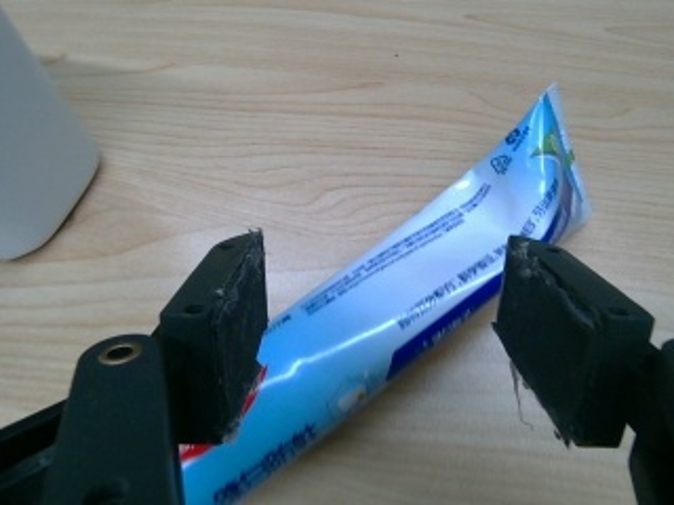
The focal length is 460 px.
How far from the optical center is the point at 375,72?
9.41 inches

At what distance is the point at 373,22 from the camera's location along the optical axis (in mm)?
259

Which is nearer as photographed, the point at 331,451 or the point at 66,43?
the point at 331,451

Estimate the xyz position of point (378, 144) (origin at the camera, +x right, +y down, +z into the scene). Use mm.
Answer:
(20, -51, 215)

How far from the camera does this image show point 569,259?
0.290 ft

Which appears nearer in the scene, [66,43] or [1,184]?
[1,184]

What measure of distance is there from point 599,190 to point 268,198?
145 mm

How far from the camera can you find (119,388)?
61mm

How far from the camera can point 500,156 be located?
0.168 m

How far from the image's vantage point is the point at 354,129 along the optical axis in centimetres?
22.0

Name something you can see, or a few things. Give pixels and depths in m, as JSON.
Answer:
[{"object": "tube", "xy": [428, 295], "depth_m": 0.139}]

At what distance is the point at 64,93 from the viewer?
24.2 centimetres

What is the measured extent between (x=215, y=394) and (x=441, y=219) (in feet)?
0.369

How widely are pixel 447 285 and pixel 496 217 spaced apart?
1.42 inches

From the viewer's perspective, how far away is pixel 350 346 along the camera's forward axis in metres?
0.133

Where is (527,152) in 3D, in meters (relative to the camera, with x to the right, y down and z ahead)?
(0.067, -0.035, 0.159)

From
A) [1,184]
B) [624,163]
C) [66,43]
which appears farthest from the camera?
[66,43]

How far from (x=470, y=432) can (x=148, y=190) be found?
0.167 metres
